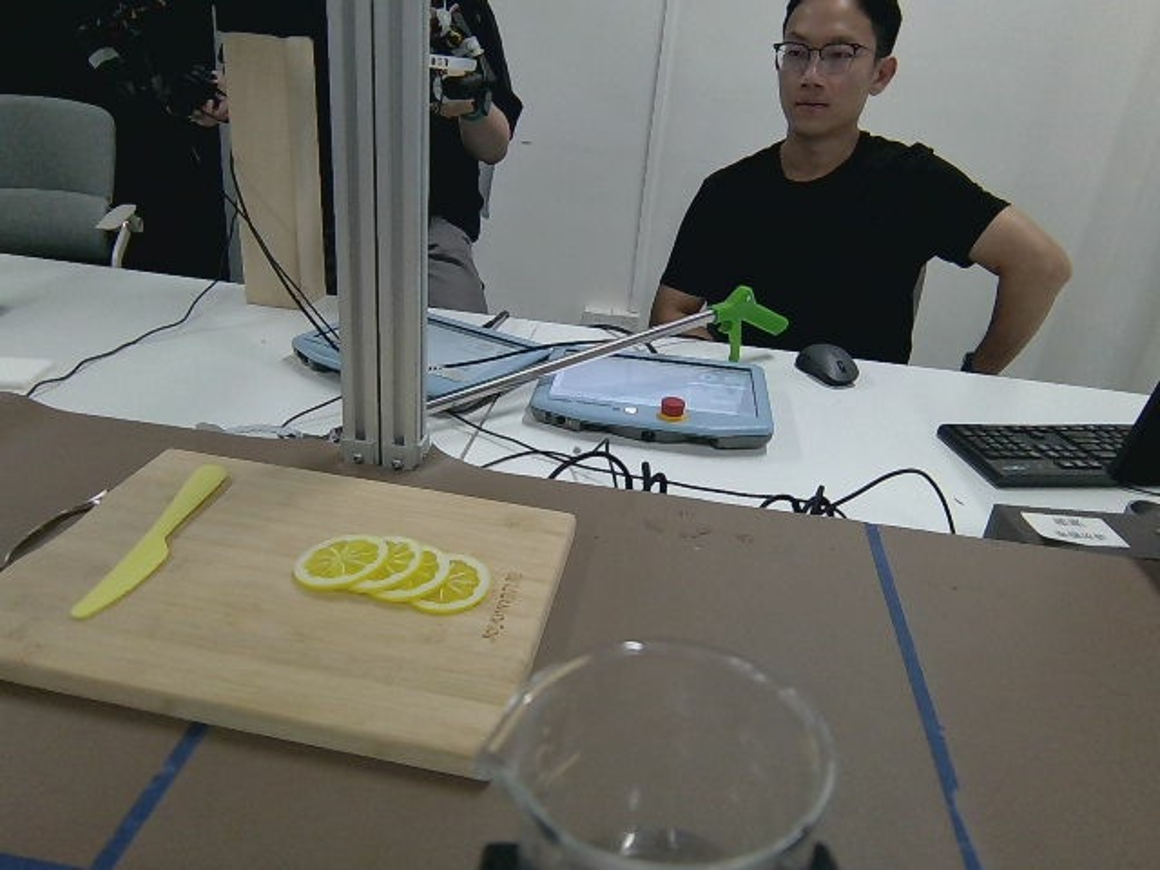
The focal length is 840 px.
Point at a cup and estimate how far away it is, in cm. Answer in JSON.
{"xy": [642, 753], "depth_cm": 18.1}
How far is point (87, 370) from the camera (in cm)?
106.1
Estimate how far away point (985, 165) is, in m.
2.318
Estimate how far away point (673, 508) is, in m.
0.677
